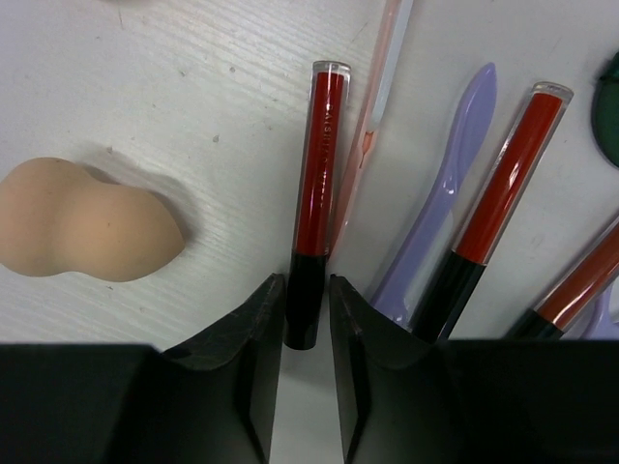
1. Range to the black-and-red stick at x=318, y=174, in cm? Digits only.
13.5
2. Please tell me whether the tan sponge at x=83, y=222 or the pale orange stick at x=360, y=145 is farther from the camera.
pale orange stick
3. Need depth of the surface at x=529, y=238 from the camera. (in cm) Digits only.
14.8
